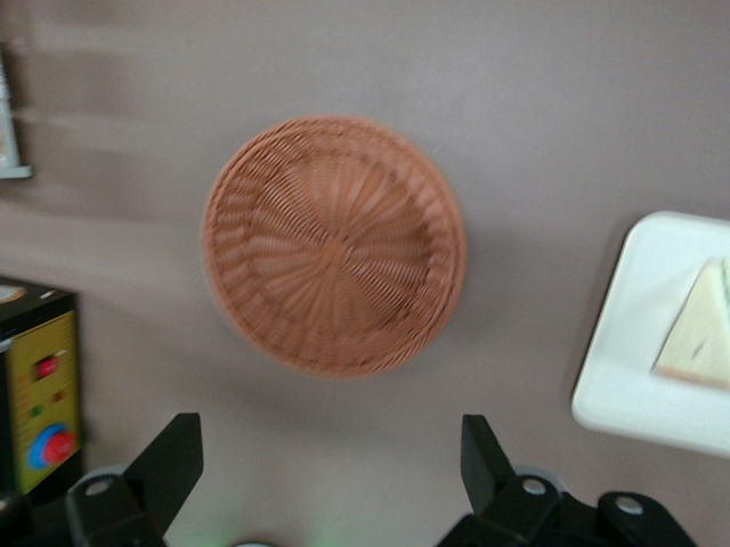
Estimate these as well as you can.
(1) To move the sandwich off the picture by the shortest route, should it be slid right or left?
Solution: right
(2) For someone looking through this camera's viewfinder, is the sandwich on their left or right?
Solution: right
